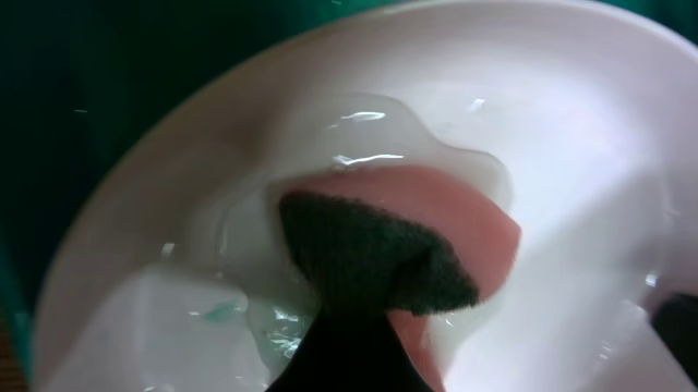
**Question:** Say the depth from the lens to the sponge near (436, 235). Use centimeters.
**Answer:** 9.3 centimeters

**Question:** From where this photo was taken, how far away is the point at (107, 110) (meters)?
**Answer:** 0.072 meters

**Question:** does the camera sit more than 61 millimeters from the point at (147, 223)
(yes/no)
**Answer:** yes

